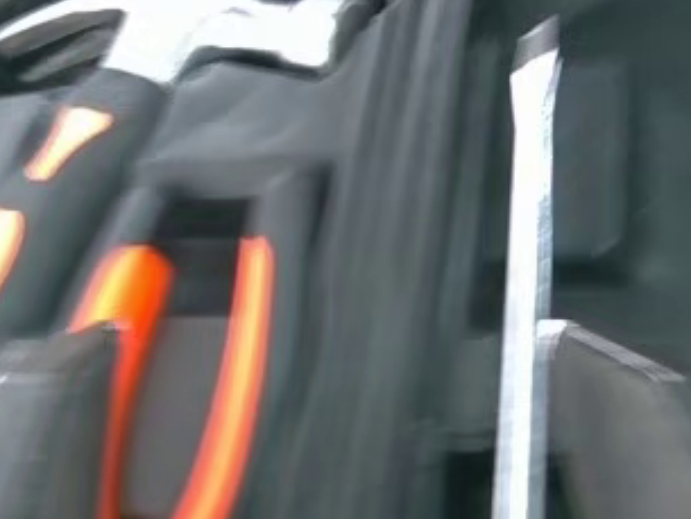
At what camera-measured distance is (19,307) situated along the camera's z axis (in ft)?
0.616

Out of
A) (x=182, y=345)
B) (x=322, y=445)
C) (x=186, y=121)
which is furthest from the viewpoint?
(x=186, y=121)

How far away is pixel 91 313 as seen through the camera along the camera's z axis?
17.8cm

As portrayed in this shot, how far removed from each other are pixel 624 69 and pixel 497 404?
7.4 cm

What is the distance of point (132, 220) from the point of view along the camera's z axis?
0.190 m

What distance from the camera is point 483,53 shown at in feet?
0.619

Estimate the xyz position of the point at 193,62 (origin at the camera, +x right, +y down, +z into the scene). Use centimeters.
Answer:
(-3.7, -4.7, 21.6)

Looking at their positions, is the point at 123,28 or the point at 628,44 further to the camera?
the point at 123,28

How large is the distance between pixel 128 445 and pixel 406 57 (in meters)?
0.096

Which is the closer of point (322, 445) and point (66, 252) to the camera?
point (322, 445)

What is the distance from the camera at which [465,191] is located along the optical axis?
171 mm

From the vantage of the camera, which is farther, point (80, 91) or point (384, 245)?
point (80, 91)

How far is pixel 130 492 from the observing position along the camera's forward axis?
162 mm

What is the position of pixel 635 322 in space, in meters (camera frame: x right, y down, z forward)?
(0.047, 0.011, 0.152)

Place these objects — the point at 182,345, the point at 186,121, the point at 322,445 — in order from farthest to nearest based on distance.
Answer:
the point at 186,121, the point at 182,345, the point at 322,445

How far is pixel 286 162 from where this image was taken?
0.186 meters

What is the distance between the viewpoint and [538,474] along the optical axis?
139 mm

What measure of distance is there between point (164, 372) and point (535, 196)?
0.078 m

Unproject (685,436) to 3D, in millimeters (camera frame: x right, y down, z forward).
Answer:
(27, 14, 75)

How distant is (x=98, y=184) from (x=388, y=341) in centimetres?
8.5

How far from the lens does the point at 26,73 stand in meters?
0.241

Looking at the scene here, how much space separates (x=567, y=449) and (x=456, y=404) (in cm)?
4.6

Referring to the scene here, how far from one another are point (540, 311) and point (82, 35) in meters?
0.150
